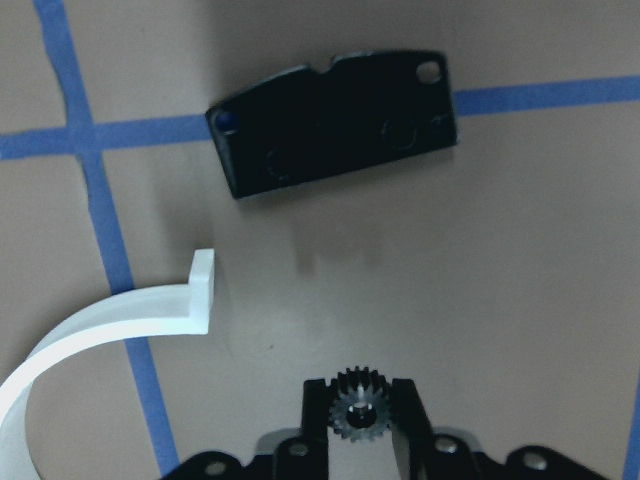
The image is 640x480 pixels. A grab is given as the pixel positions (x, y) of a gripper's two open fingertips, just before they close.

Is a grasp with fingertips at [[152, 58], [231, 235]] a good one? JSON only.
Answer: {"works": false, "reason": "slips"}

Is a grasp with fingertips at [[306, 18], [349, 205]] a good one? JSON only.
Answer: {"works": true}

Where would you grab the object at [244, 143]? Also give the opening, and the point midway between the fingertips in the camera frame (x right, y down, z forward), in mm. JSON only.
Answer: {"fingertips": [[312, 28], [349, 197]], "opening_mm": 63, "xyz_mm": [4, -47, 175]}

